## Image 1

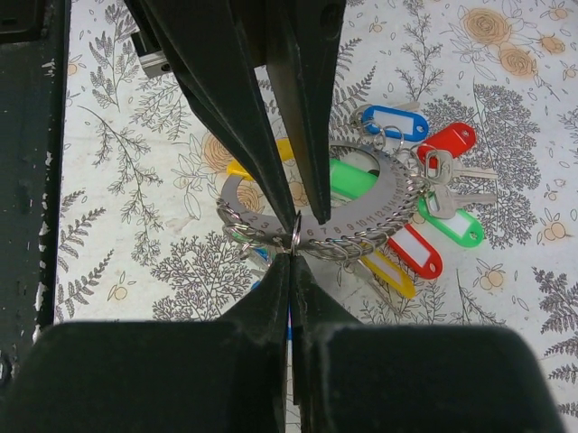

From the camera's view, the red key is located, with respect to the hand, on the right.
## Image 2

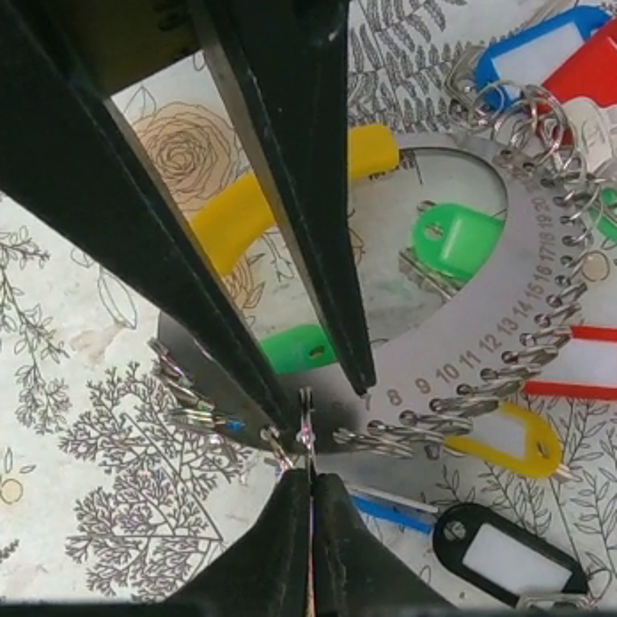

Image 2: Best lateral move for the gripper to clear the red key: left.
